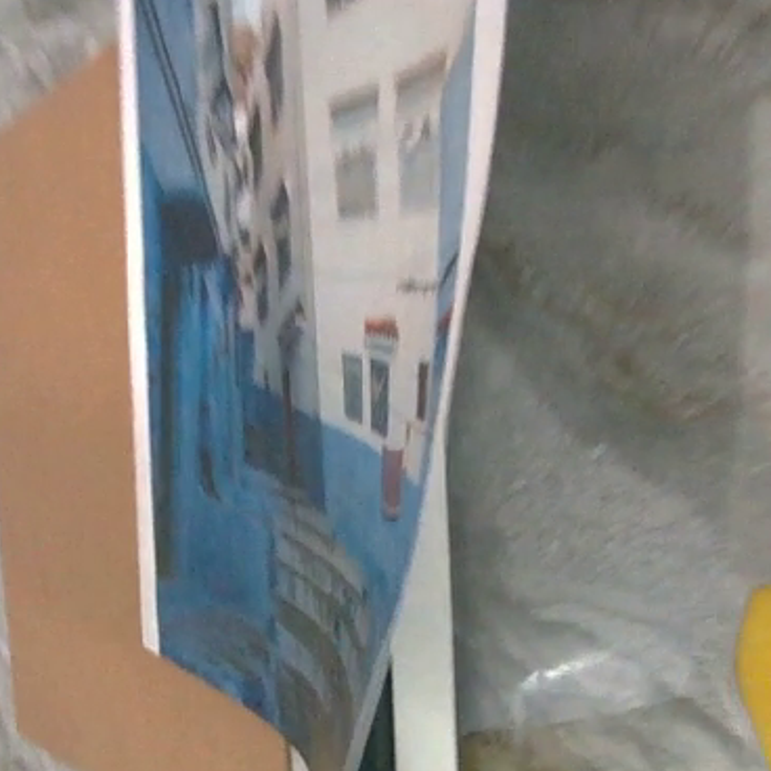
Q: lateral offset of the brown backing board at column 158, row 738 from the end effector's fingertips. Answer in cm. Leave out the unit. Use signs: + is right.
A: -9.0
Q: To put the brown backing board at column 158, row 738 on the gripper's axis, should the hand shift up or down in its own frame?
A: down
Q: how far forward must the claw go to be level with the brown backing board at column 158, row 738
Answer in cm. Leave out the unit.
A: 21.9
